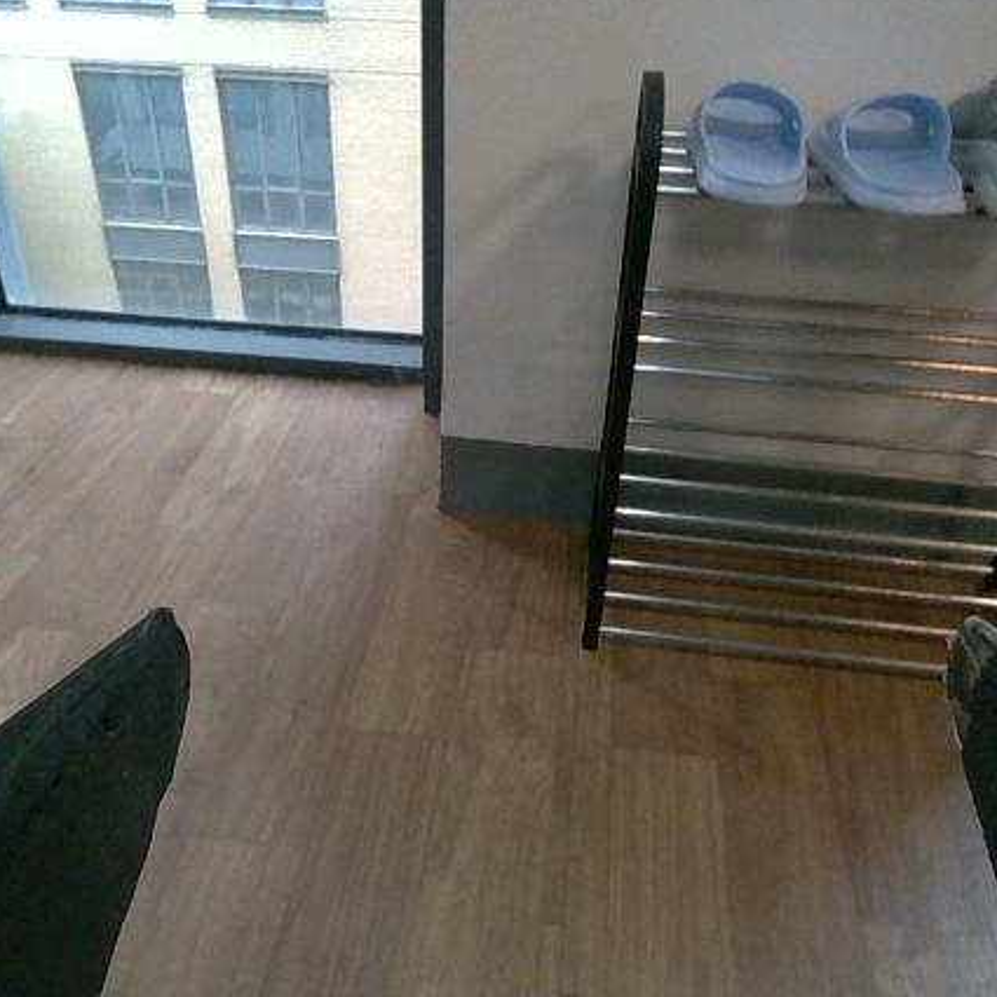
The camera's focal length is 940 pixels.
**Would the slipper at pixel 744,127 be too wide to fit between fingers spread 3 inches apart?**
yes

**Which is it in the photo: is the slipper up or down from the rack at pixel 719,573?**
up

**To get the rack at pixel 719,573 to the horizontal middle of the wrist-camera image, which way does it need to be moved sideways?**
left

**which way should the slipper move sideways to be horizontally centered in the image? one word please.**
left

